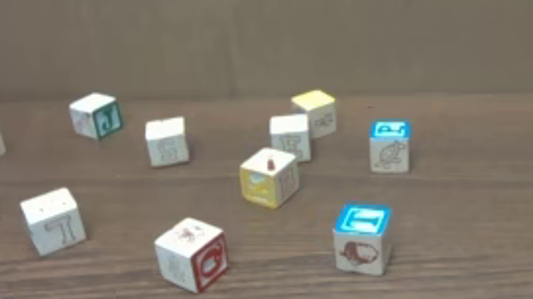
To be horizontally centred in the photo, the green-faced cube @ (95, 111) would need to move right.
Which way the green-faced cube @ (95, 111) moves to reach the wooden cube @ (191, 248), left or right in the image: right.
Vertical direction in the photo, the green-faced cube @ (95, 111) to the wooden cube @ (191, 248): down.
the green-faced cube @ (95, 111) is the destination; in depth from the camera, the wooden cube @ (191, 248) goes farther
